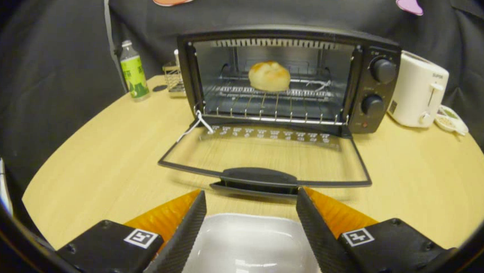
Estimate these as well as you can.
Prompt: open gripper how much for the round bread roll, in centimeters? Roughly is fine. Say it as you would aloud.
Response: Seven centimetres

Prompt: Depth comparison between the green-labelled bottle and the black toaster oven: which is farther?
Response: The green-labelled bottle

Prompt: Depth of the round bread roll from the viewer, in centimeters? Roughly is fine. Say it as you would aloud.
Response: Twenty-eight centimetres

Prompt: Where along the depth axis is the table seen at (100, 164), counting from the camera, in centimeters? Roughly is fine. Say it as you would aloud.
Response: Twenty-two centimetres

